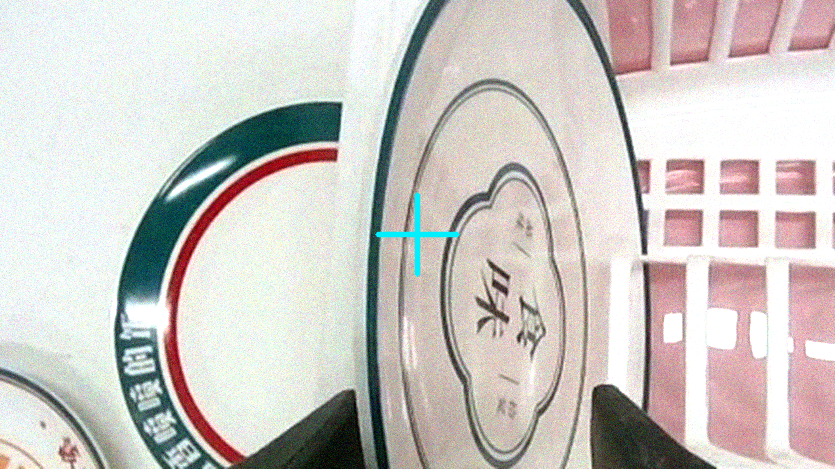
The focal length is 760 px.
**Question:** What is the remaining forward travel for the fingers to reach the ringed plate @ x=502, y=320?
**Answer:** 34 millimetres

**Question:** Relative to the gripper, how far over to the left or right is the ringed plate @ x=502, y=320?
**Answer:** right by 5 millimetres

